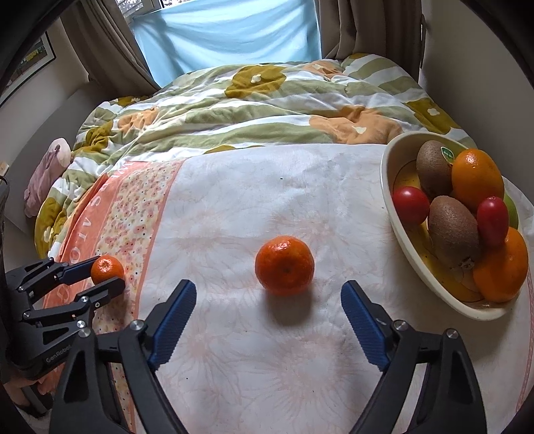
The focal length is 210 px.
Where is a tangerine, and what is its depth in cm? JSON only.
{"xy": [284, 265], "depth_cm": 12.0}
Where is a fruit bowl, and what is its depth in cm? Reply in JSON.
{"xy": [401, 168], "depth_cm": 16.7}
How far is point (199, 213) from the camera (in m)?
0.19
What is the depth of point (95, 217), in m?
0.22
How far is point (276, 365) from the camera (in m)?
0.12
